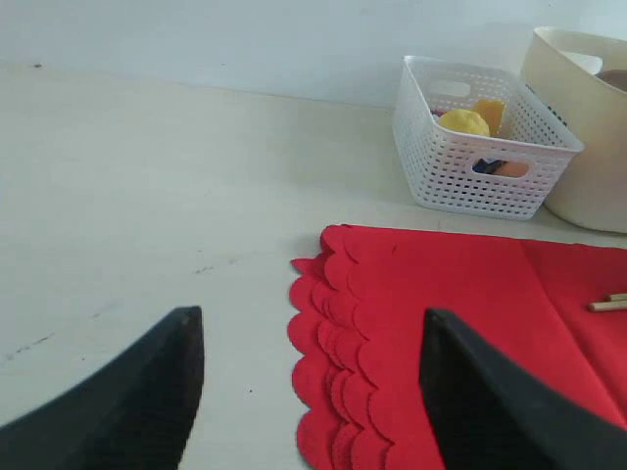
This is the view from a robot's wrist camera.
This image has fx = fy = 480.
Q: Determine the additional camera distance of the point at (278, 139) over the point at (259, 301).
A: 21cm B: 30cm
A: A: 21cm
Q: i need the depth for the point at (331, 118)
A: 63cm B: 102cm C: 39cm
A: A: 63cm
Q: How far do you reckon the point at (259, 301) is from the point at (476, 92)?
A: 24cm B: 43cm
A: B: 43cm
Q: How far does the point at (532, 297) lie from the point of view of this shot?
A: 64cm B: 24cm C: 15cm D: 39cm
A: D: 39cm
